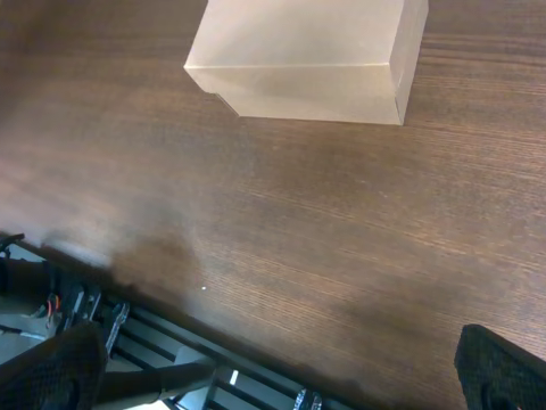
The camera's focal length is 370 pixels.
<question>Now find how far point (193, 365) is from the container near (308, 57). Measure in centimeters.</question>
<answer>Looks like 28.9 cm.</answer>
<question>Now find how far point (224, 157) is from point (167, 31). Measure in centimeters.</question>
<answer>Looks like 25.3 cm.</answer>
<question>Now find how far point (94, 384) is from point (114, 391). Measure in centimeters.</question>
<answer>Looks like 20.3 cm.</answer>
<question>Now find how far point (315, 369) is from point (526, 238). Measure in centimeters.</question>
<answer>Looks like 20.6 cm.</answer>
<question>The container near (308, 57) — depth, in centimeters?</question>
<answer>29.6 cm.</answer>
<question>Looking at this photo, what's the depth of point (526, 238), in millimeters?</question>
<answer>I'd estimate 285 mm.</answer>
